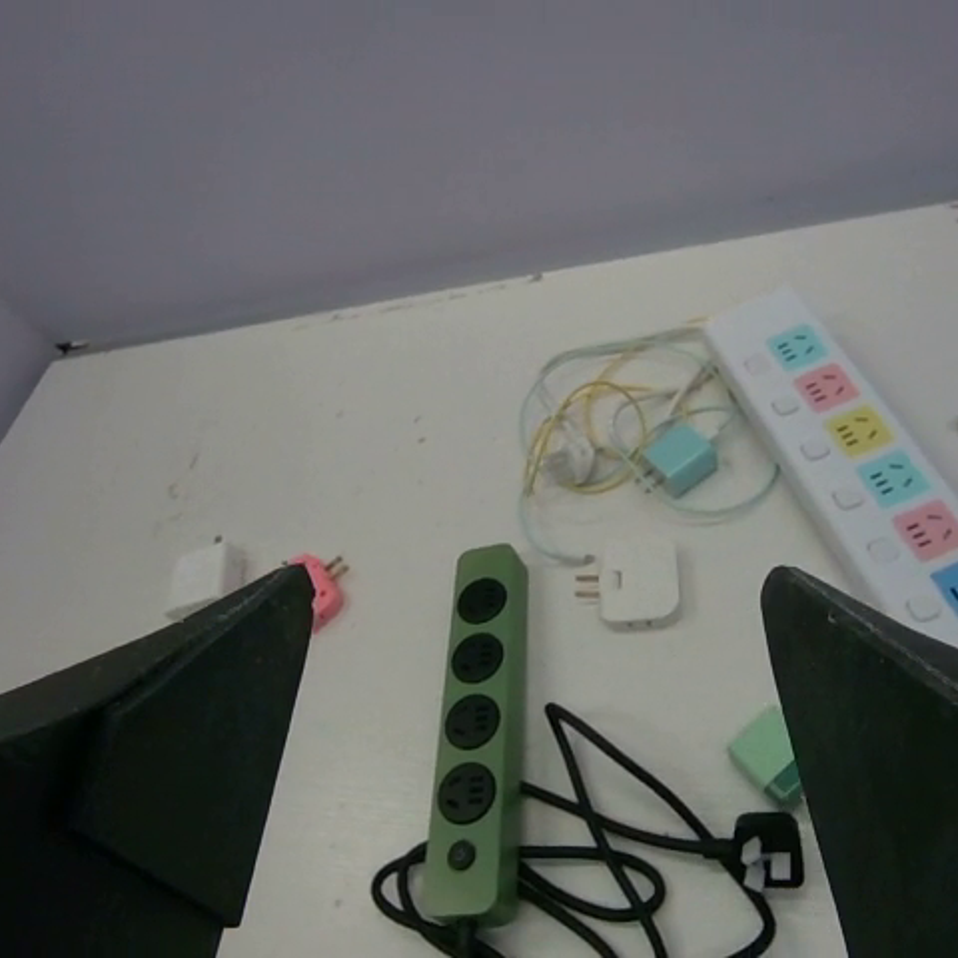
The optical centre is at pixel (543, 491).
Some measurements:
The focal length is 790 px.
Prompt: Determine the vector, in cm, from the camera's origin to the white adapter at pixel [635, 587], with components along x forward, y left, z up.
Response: (53.7, -6.3, -6.6)

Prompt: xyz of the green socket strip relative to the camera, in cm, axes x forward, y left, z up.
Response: (43.2, 3.9, -20.3)

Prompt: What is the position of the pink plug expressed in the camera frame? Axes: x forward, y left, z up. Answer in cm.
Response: (61.1, 16.6, -8.4)

